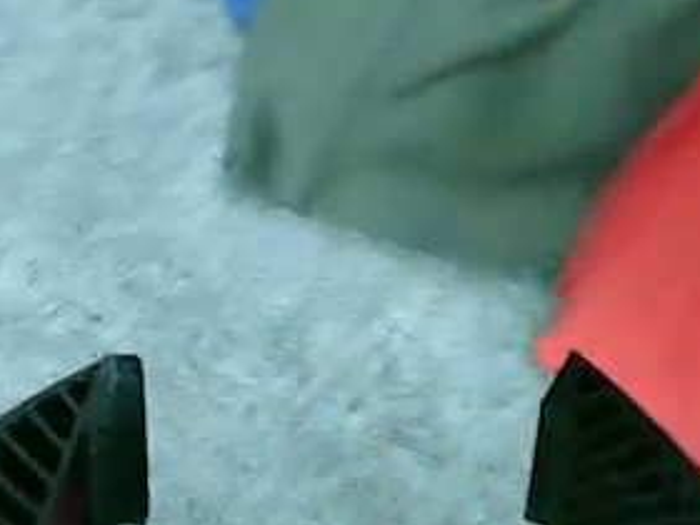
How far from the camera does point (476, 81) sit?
0.689 feet

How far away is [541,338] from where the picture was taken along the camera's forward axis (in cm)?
24.0

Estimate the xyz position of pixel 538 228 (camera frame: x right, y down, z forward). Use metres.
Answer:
(0.037, -0.007, 0.231)

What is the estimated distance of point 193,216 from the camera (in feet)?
0.743

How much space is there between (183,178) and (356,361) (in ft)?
0.179

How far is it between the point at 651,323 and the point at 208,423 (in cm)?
9.2

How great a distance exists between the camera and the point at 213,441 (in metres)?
0.248

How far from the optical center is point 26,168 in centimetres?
21.7

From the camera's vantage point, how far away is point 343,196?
0.737ft

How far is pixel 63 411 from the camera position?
0.398ft

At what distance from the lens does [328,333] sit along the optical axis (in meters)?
0.241

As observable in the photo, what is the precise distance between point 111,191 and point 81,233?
1.1 centimetres

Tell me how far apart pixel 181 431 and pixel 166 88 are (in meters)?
0.077

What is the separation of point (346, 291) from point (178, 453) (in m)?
0.052

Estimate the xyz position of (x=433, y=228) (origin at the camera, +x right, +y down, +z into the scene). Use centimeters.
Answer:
(1.6, -0.7, 22.9)

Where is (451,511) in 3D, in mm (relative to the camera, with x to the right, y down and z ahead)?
(21, 54, 257)

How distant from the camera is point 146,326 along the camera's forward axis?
0.773 feet
